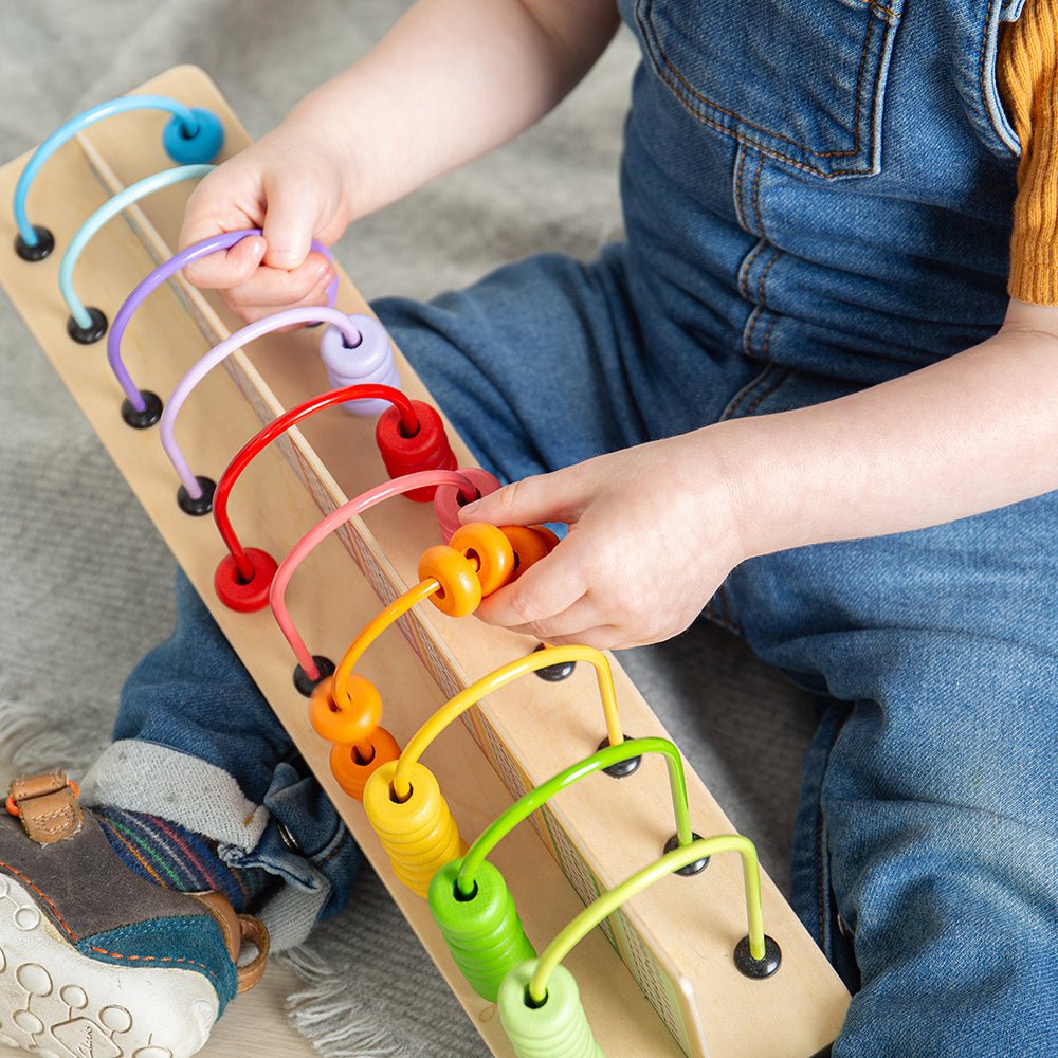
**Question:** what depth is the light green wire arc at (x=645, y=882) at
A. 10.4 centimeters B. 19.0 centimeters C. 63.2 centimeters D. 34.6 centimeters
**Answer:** C. 63.2 centimeters

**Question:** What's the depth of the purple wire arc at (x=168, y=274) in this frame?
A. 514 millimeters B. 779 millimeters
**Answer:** B. 779 millimeters

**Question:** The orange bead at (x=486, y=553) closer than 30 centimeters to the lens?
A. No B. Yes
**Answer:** A. No

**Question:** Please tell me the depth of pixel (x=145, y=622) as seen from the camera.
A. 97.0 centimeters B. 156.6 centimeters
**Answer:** A. 97.0 centimeters

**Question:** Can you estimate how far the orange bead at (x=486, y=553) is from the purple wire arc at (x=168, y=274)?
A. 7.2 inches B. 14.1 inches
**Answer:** A. 7.2 inches

